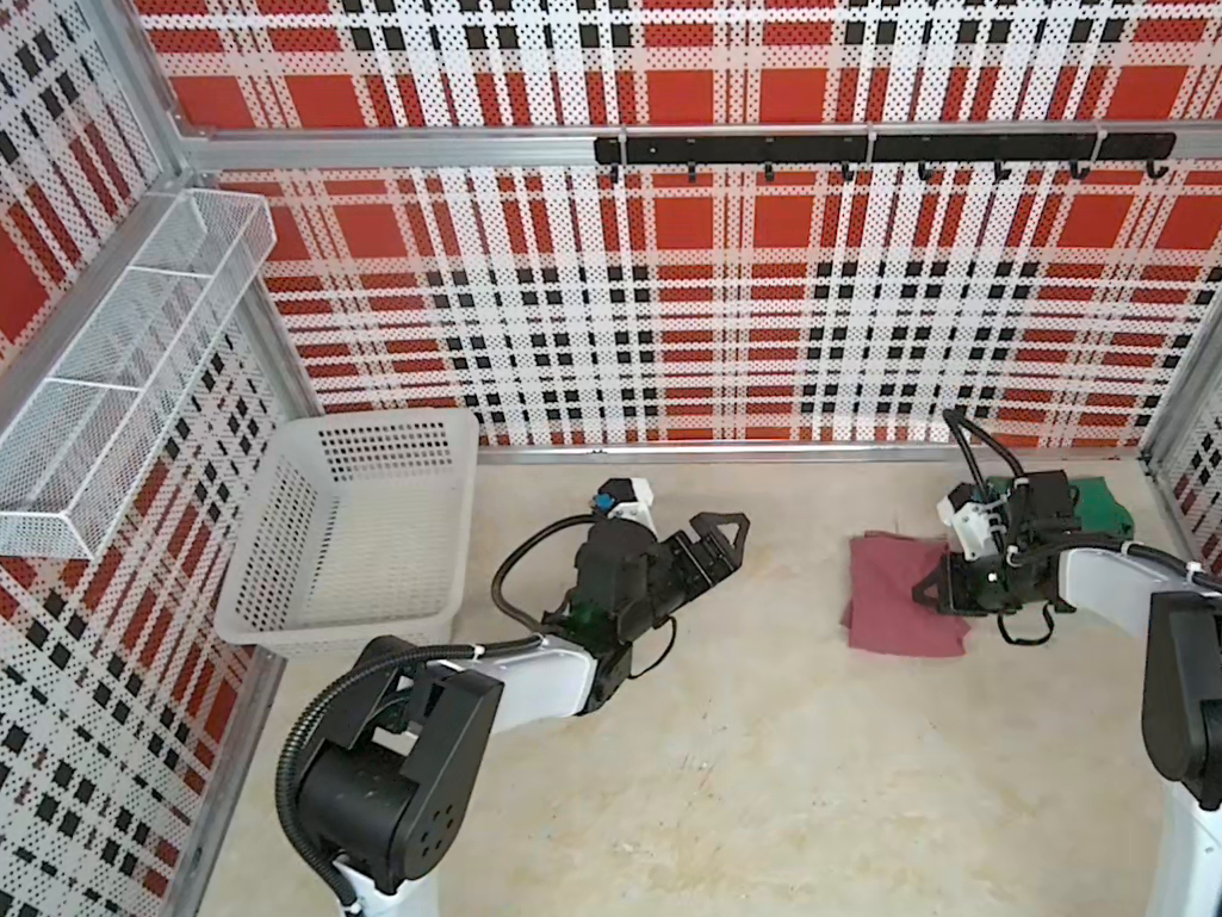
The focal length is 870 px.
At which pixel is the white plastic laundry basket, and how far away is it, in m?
(357, 526), 1.159 m
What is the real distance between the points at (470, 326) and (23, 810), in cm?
68.8
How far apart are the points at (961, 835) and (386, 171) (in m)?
0.930
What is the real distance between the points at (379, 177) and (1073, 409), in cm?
94.0
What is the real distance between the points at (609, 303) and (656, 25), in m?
0.338
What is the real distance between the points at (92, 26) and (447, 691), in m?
0.744
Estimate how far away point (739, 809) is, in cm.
90.7
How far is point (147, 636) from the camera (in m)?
0.881
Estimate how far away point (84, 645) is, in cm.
79.6
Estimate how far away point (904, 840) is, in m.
0.888
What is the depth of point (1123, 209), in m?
0.991
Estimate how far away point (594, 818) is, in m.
0.902
